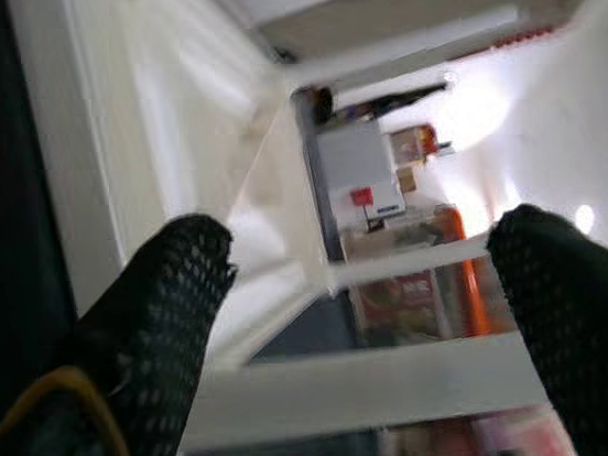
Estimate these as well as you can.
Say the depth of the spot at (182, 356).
7.5 centimeters.
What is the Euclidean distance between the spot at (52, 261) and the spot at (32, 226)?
2.0 centimeters.
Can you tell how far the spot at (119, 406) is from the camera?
6.2 centimeters.
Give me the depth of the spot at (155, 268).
7.4 centimeters.
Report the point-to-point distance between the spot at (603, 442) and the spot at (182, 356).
6.6 centimeters.
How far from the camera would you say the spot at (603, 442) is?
6.4 centimeters.
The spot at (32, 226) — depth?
23.1 centimeters.
